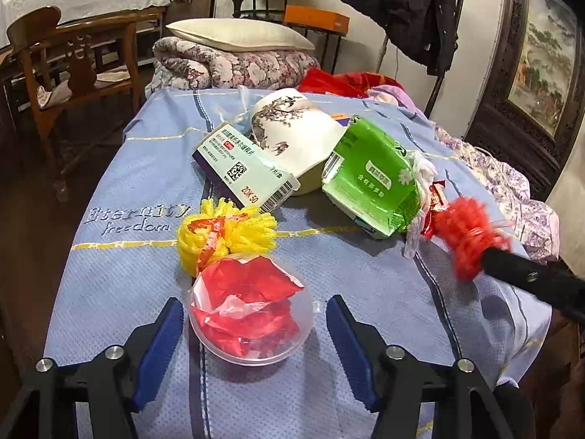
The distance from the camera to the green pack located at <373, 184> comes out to seventeen centimetres.
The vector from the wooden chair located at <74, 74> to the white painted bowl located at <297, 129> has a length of eighty-seven centimetres.
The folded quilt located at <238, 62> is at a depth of eighty-three centimetres.
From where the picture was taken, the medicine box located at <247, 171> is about eighteen centimetres away.
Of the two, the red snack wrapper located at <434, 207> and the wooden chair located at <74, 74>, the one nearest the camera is the red snack wrapper.
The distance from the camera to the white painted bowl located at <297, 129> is nineteen centimetres.
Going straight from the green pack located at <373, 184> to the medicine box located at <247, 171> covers nine centimetres.
